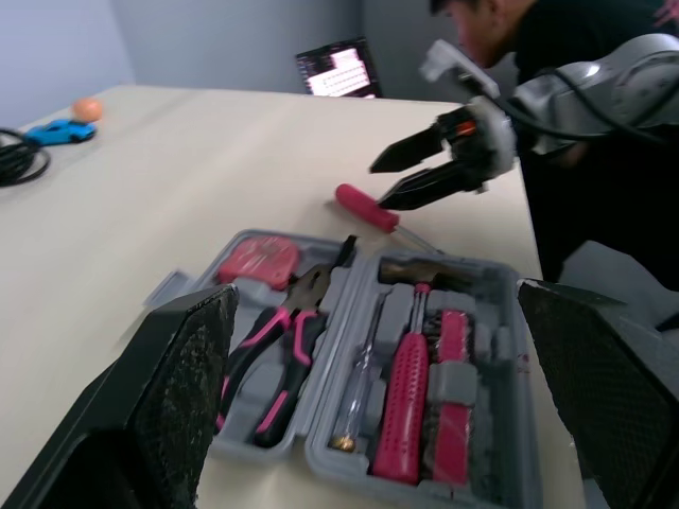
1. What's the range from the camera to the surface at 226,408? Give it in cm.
roughly 24.8 cm
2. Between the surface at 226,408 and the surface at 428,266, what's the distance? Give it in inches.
roughly 7.3 in
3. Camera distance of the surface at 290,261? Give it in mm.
roughly 351 mm
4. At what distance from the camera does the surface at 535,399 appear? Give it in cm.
roughly 25.9 cm
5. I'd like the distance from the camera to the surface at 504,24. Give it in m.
roughly 0.814 m
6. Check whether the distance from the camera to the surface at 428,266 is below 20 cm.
no
